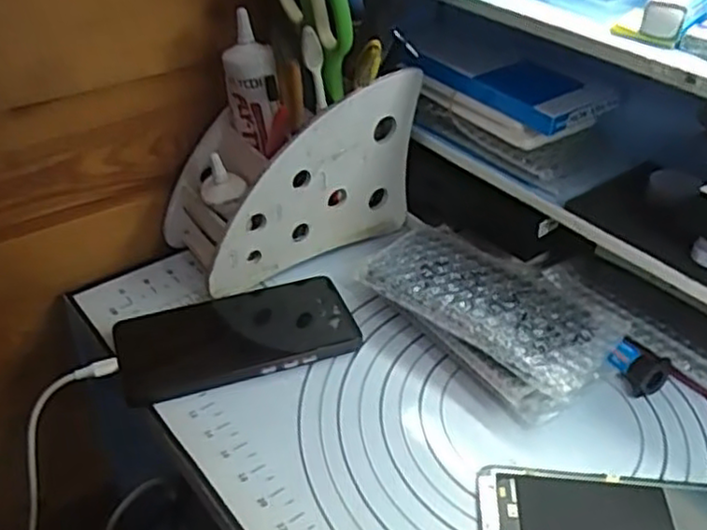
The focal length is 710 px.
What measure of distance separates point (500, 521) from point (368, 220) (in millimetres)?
261

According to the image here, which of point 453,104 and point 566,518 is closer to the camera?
point 566,518

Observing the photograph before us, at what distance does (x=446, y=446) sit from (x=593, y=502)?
0.288 ft

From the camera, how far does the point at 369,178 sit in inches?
21.52

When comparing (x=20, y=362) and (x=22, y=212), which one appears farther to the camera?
(x=20, y=362)

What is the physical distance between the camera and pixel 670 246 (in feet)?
1.439

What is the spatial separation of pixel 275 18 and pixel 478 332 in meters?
0.255

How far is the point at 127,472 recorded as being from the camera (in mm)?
644

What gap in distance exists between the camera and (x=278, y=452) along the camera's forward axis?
0.425 metres

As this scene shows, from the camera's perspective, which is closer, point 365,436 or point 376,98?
point 365,436

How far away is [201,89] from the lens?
50.7 cm

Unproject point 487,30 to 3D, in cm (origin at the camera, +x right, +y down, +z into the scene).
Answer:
(9.0, -15.8, 47.9)

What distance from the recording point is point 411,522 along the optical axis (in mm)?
396

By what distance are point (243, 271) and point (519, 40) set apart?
0.833 feet

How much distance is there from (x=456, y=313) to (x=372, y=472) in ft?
0.385

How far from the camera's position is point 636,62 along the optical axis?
15.52 inches

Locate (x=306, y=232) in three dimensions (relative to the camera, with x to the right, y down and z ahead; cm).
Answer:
(-3.6, -2.5, 54.2)

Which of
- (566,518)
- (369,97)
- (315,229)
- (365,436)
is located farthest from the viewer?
(315,229)

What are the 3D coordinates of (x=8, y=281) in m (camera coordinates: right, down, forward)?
(-0.242, 0.011, 0.493)

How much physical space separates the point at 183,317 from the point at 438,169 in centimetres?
22.5

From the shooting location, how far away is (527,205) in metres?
0.512

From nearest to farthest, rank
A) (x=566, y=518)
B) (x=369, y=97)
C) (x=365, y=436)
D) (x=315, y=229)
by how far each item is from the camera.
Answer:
(x=566, y=518)
(x=365, y=436)
(x=369, y=97)
(x=315, y=229)

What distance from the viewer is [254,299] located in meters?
0.537
